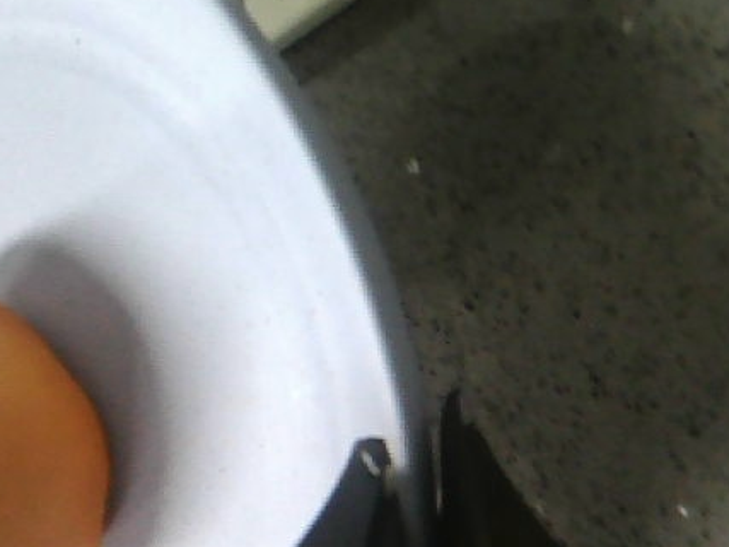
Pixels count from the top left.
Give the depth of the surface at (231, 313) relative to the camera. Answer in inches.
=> approx. 5.6 in
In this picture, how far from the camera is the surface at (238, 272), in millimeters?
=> approx. 139 mm
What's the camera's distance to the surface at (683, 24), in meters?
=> approx. 0.171 m
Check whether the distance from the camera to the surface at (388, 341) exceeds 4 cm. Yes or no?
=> yes
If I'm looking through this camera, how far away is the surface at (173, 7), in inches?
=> approx. 5.0 in
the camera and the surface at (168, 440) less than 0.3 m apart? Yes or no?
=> yes
